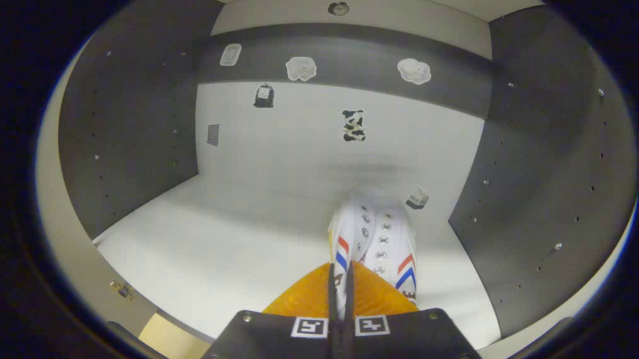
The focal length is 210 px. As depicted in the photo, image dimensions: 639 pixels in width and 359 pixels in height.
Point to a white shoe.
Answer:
(378,236)

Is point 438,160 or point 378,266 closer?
point 378,266

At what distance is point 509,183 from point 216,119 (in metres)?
0.452

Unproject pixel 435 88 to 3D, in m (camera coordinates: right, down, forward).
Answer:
(0.160, -0.147, 0.223)

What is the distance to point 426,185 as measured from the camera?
0.282m

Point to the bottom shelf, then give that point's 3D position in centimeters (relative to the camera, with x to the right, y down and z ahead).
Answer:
(237, 249), at (-9.3, 8.7, 19.9)

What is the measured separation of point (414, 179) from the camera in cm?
28.4

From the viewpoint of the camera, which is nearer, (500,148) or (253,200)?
(500,148)

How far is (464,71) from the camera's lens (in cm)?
19.7

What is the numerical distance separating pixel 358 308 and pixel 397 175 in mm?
246

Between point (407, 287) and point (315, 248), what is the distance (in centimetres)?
11.7

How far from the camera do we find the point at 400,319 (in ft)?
0.194

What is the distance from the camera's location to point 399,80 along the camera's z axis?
23.2cm

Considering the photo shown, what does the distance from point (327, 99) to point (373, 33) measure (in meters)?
0.138

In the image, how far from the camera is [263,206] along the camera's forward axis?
11.70 inches

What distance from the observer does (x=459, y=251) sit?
0.213 m

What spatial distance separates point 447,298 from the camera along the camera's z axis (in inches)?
5.43

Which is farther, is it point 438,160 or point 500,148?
point 438,160

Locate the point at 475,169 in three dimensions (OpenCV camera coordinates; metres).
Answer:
(0.235, -0.017, 0.238)
